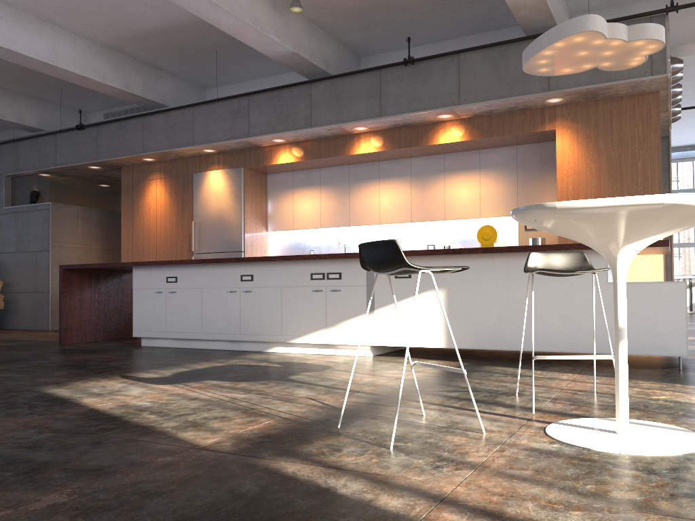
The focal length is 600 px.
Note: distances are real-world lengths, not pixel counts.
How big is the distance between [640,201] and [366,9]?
19.4 ft

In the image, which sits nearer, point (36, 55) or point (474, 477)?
point (474, 477)

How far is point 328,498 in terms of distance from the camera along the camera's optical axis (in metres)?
1.79

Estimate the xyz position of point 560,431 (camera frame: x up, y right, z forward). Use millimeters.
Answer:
(-675, 799, 2565)

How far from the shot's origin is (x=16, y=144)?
1050cm

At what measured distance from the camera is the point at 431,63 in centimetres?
706

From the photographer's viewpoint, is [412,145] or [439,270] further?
[412,145]

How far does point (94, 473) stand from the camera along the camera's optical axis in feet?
6.77

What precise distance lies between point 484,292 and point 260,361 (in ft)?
6.69

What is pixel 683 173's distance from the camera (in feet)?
47.7

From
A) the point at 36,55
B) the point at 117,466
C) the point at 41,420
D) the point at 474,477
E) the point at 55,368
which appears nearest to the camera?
the point at 474,477

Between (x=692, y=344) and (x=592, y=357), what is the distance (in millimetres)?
4116

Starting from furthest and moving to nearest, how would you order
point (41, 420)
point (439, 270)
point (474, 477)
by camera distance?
1. point (41, 420)
2. point (439, 270)
3. point (474, 477)

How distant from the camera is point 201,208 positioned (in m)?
9.15

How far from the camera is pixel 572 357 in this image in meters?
3.06

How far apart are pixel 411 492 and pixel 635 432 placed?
1.22m

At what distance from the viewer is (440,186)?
808 cm

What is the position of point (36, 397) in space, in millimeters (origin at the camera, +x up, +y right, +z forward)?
(-737, -2004, 3584)

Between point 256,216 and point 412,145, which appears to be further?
point 256,216

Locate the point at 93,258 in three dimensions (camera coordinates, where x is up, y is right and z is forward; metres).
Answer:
(0.28, -5.02, 10.78)

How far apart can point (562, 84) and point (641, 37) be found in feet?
4.83

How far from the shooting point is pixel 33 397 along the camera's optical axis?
356cm

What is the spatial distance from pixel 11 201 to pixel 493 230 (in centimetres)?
858
